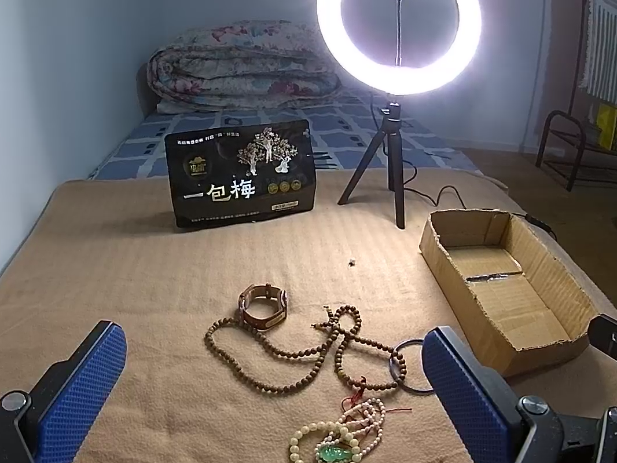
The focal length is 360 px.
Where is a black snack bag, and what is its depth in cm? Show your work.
Pixel: (241, 175)
Opposite edges: (169, 182), (314, 164)
Size in the image = √((314 − 169)² + (182 − 164)²) = 146 px
Physical size ≈ 23.7 cm
Distance from the camera = focal length × physical size / size in the image = 360 × 23.7 / 146 = 58.4 cm
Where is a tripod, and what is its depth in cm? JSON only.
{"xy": [396, 21], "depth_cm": 45.8}
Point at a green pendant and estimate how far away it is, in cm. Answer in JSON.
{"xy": [324, 451], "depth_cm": 26.2}
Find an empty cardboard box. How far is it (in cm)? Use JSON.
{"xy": [501, 288], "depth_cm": 42.2}
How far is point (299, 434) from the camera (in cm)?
27.8
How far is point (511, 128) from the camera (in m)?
1.86
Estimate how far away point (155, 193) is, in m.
0.67
